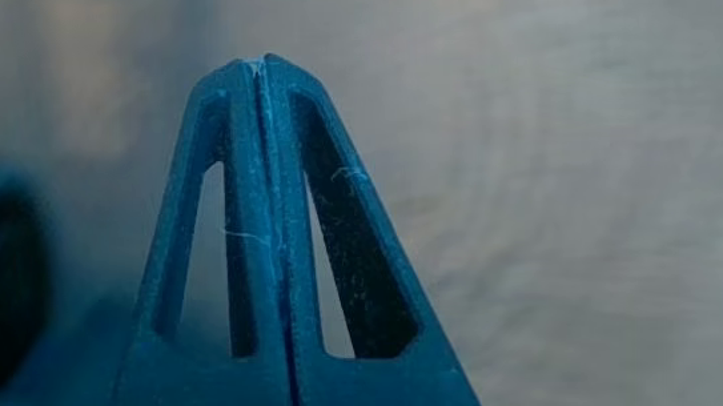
Pixel (619, 11) or pixel (87, 17), which one's closer?
A: pixel (619, 11)
B: pixel (87, 17)
Answer: A
How far away from the viewer does pixel (691, 172) sit?
A: 27.3 cm
B: 17.8 cm
C: 41.8 cm
Answer: C
What's the distance between pixel (582, 80) and pixel (691, 172)?
A: 6.5 cm
B: 3.4 cm
Answer: A
Where along the depth axis is pixel (702, 143), counting from the camera?
A: 87.0 cm
B: 40.6 cm
Answer: B
So how far away from us is pixel (9, 80) in this picture?
A: 48.7 cm
B: 240.5 cm
C: 141.2 cm
D: 82.9 cm
Answer: A
Pick the nearer of pixel (582, 80) and pixel (31, 234).
A: pixel (31, 234)
B: pixel (582, 80)
Answer: B
